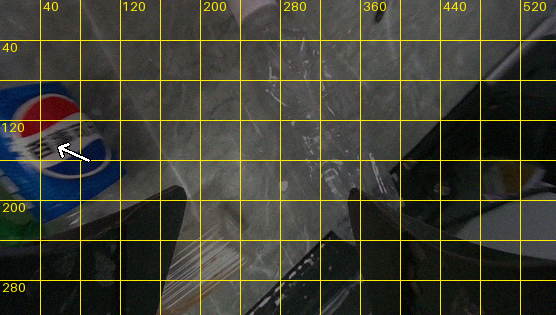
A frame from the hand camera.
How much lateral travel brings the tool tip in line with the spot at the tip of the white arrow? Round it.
12 centimeters to the left, roughly.
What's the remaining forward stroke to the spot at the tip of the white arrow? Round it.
About 3 centimeters along the axis.
